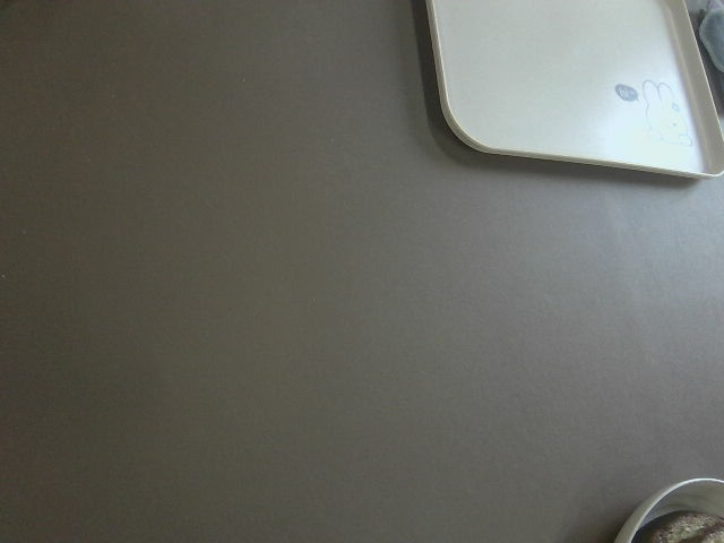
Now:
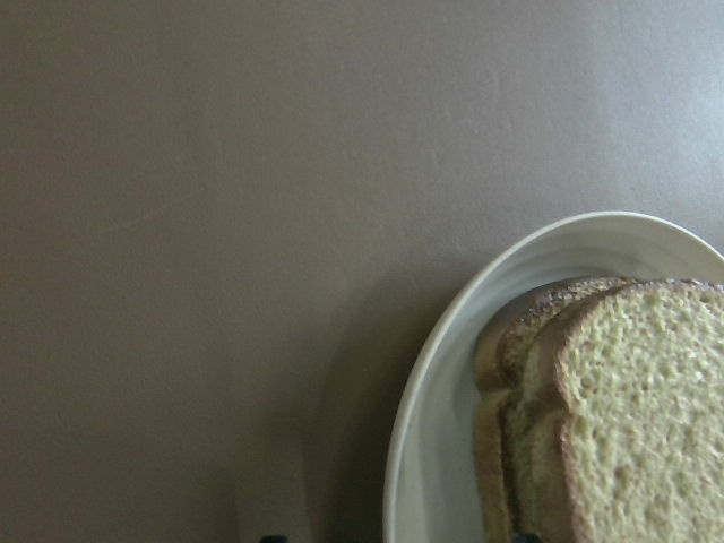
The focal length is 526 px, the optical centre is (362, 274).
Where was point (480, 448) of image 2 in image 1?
out of view
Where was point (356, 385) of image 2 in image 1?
out of view
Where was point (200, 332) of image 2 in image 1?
out of view
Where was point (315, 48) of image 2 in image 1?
[518, 407]
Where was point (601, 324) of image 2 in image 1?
out of view
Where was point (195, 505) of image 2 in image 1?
out of view
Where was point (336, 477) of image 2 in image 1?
out of view
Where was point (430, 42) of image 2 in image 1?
[570, 386]
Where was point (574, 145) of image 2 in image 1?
[650, 426]
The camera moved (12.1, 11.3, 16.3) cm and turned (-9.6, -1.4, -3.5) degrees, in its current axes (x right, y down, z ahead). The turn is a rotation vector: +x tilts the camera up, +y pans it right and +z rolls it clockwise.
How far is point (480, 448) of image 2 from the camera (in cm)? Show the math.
Same point in image 1: out of view, so can't triangulate
Depth by eye ≈ 18.7 cm
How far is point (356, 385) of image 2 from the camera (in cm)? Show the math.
Same point in image 1: out of view, so can't triangulate
Depth by eye ≈ 18.0 cm
